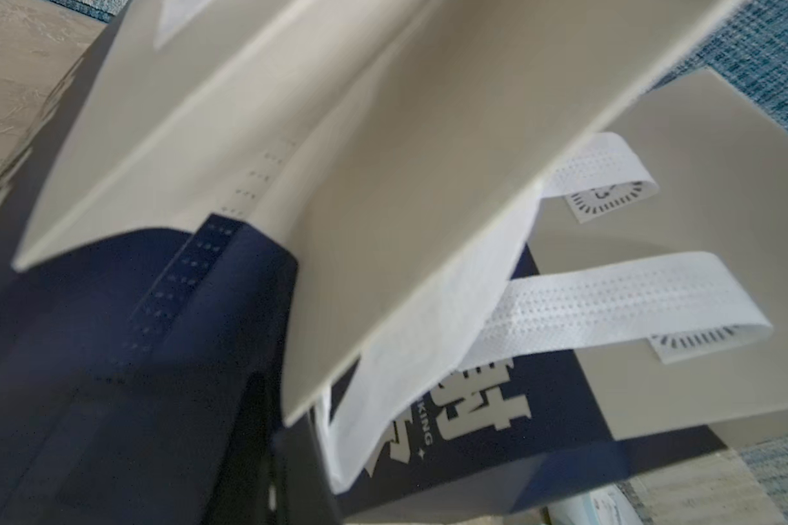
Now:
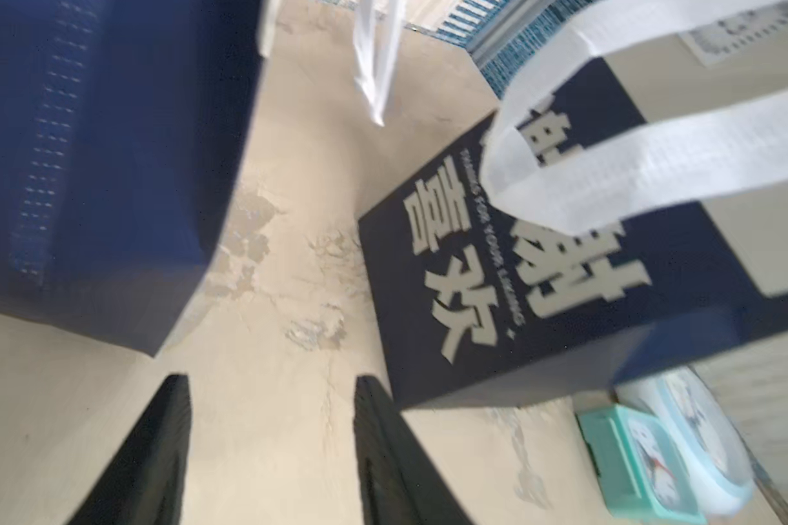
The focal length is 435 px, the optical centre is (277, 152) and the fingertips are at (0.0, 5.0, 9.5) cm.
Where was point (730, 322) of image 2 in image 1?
[618, 456]
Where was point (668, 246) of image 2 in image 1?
[545, 386]
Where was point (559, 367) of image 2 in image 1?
[468, 490]
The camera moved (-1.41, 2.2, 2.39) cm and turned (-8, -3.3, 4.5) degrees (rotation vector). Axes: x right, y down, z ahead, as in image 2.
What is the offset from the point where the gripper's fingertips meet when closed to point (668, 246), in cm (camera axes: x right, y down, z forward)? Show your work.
Match in image 1: (545, 386)
Lens distortion: small
With the camera's turn undone = (545, 386) rotated by (8, 3.3, -4.5) degrees = (578, 298)
Disparity in x = 578 - 668 = -90 px
Pixels from centre = 578 - 277 = 301 px
Depth = (focal length * move right - pixels from centre * move ahead) / disparity = (435 * (-1.41) - 301 * 2.39) / (-90) = (-613.35 - 719.39) / (-90) = -1332.74 / (-90) = 14.8 cm
Right of the camera ≈ 13.4 cm
Down from the camera ≈ 3.0 cm
From the fingertips = (right, down, depth) - fingertips = (13.4, 3.0, 14.8) - (0.0, 5.0, 9.5) = (13.4, -2.0, 5.3) cm
If I closed now, would that point be between the fingertips? no
